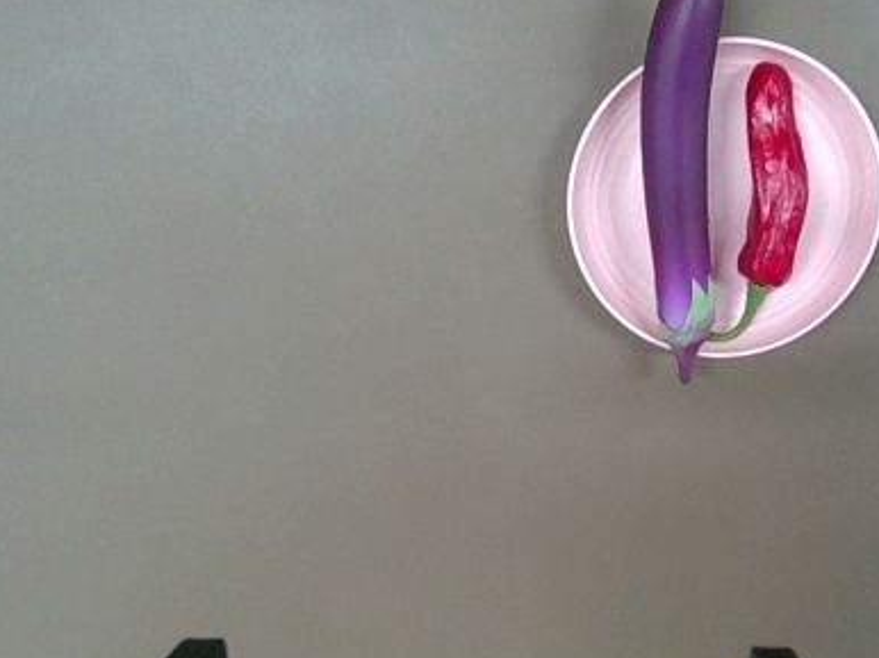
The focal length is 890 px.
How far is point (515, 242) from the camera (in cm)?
59.1
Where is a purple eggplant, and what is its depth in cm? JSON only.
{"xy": [682, 53], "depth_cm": 49.2}
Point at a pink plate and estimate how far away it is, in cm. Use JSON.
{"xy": [606, 219], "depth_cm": 57.6}
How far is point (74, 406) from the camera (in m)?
0.63
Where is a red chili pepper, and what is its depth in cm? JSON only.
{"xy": [777, 160], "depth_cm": 53.7}
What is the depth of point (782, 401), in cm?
61.5
